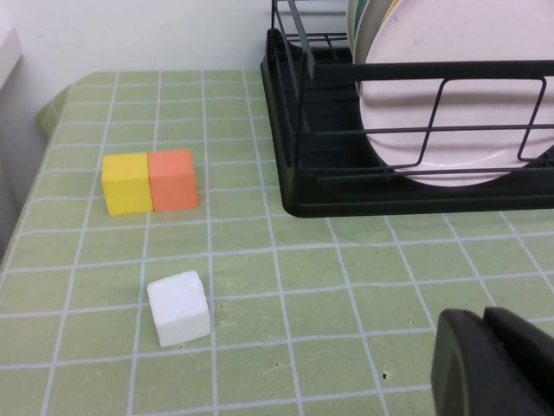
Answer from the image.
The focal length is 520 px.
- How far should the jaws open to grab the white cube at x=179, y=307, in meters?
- Around 0.034 meters, I'd say.
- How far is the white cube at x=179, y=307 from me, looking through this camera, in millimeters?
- Maybe 334 millimeters.
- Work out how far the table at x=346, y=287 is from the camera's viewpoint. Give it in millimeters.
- 388 millimeters or so.
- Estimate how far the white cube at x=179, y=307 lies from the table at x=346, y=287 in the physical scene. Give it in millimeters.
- They're about 126 millimeters apart.
